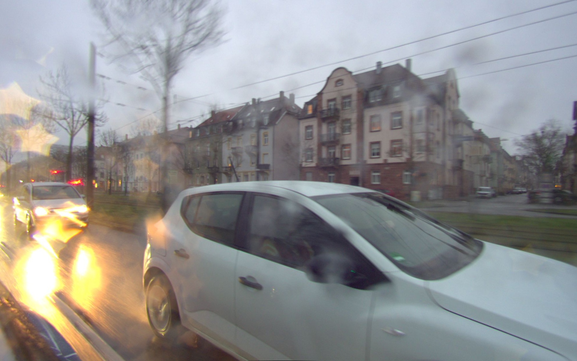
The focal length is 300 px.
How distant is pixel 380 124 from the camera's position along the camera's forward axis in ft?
127

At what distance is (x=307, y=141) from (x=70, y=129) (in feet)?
107

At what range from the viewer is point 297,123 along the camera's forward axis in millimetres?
55599

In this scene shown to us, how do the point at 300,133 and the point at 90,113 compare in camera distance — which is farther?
the point at 300,133

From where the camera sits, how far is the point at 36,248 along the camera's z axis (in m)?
9.73

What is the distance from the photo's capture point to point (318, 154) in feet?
146

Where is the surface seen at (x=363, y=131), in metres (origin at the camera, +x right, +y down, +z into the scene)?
(10.56, -6.20, 40.08)

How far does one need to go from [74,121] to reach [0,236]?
13.0 meters

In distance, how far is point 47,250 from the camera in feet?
32.3

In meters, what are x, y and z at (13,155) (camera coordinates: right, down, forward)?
(-33.69, -2.96, 37.38)

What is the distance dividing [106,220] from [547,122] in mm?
38685

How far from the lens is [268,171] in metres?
51.4

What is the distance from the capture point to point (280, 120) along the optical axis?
5156cm

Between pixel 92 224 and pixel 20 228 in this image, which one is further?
pixel 92 224

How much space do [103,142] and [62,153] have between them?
2456 cm

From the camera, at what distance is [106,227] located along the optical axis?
1079cm

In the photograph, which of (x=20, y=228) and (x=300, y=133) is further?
(x=300, y=133)

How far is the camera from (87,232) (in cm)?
1028

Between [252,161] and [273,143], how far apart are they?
20.3ft

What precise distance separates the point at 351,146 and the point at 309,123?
27.9 ft

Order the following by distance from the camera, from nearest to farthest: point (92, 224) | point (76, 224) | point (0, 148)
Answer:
point (76, 224)
point (92, 224)
point (0, 148)

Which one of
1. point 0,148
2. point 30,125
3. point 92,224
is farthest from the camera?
point 0,148

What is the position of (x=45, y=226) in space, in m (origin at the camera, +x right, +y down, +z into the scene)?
(-7.88, 1.51, 9.91)
